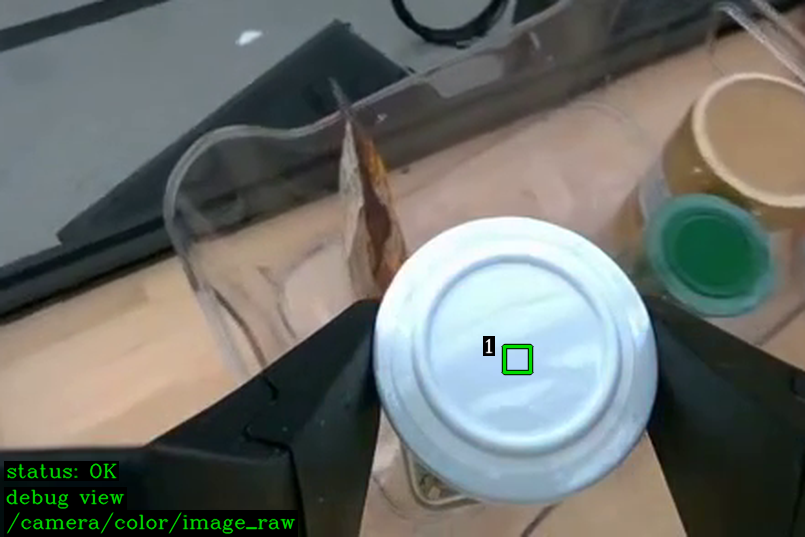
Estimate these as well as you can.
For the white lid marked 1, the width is 44 millimeters.
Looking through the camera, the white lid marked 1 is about 91 millimeters away.
